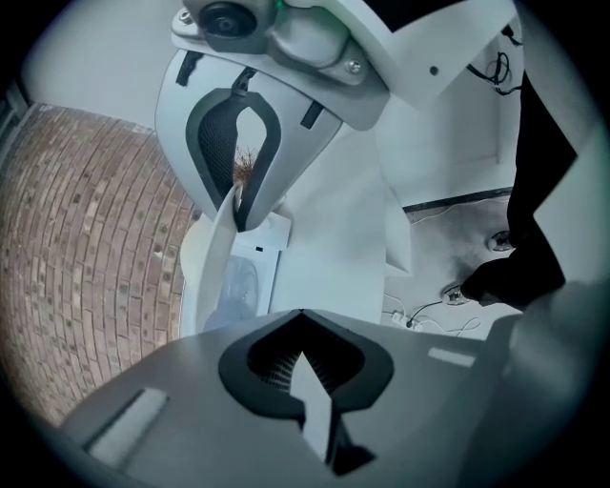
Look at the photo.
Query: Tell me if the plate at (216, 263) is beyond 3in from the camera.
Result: yes
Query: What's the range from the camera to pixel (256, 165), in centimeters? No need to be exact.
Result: 9cm
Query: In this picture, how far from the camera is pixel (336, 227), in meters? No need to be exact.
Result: 0.33m
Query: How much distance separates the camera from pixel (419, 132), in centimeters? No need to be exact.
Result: 34cm
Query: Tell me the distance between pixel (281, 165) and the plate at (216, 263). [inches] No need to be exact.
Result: 3in
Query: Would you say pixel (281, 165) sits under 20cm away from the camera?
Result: yes
